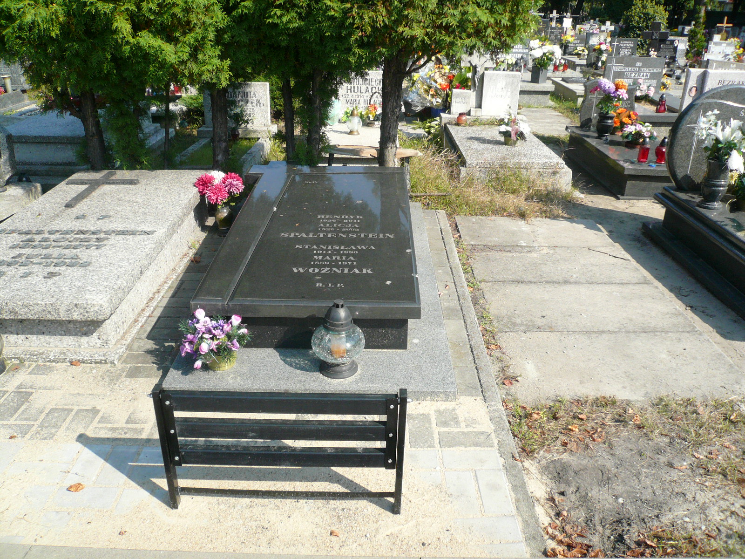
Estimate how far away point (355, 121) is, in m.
5.982
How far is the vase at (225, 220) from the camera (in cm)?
438.1
